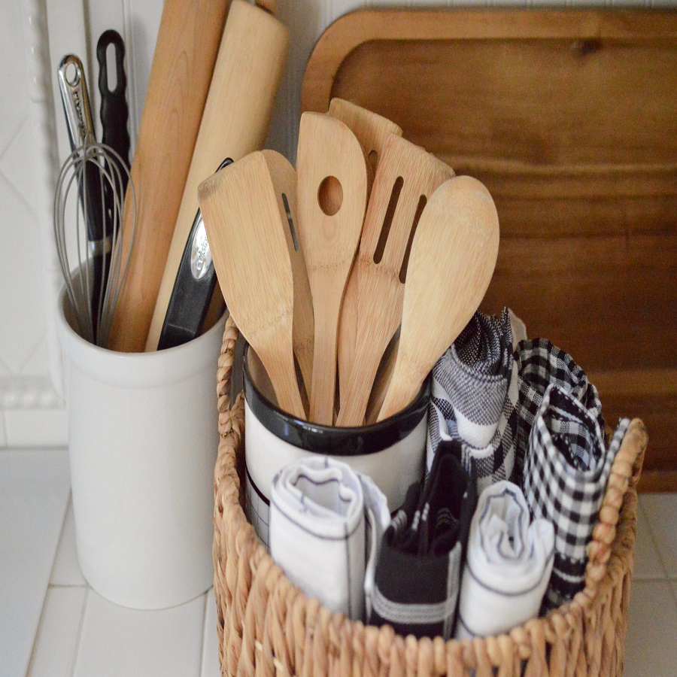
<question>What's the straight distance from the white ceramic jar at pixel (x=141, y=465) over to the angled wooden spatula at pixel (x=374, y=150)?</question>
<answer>Around 0.255 metres.</answer>
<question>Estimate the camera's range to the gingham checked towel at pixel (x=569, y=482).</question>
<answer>Around 0.634 metres.</answer>
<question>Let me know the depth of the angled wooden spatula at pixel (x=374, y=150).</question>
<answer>Around 0.757 metres.</answer>
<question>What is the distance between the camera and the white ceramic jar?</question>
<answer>Around 0.790 metres.</answer>
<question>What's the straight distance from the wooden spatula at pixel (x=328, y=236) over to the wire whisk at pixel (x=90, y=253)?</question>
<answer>Around 0.227 metres.</answer>
